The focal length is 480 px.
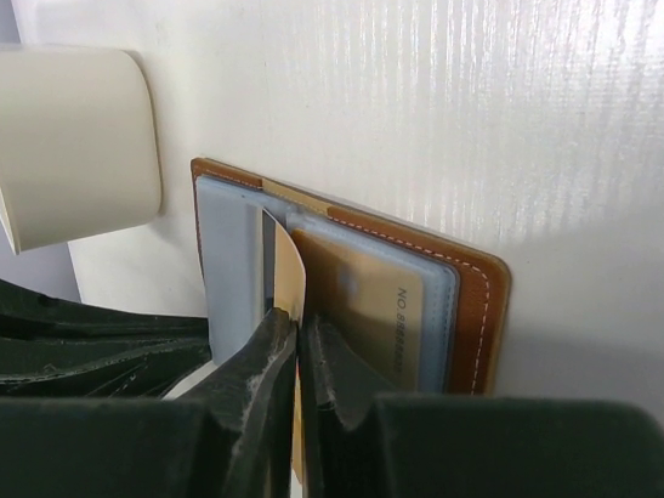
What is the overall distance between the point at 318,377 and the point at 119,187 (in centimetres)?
19.4

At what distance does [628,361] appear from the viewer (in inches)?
3.76

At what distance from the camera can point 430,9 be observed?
11.2cm

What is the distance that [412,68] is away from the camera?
0.393 ft

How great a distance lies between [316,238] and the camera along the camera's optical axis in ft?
0.493

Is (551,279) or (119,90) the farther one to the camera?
(119,90)

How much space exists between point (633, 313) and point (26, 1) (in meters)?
0.557

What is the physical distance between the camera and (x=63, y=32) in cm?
35.6

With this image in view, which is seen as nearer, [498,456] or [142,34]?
[498,456]

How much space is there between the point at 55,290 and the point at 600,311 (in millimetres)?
791

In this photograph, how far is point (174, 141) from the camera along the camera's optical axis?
23.8 centimetres

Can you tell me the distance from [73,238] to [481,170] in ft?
0.722

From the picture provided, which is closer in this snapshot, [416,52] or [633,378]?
[633,378]

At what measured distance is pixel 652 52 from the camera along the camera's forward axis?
0.082m

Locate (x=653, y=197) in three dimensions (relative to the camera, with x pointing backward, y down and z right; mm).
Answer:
(-87, -9, 58)

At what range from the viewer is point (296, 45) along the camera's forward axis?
150 millimetres

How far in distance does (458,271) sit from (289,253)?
2.51 inches

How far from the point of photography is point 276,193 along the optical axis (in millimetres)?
169

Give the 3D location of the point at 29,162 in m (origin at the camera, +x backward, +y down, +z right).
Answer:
(-0.208, -0.040, -0.138)

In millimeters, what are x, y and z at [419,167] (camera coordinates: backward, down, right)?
(-125, -21, 23)

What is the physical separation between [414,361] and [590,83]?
76mm

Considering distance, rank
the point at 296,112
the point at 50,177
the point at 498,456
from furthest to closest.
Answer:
1. the point at 50,177
2. the point at 296,112
3. the point at 498,456

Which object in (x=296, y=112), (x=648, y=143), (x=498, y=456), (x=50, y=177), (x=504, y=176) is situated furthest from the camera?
(x=50, y=177)
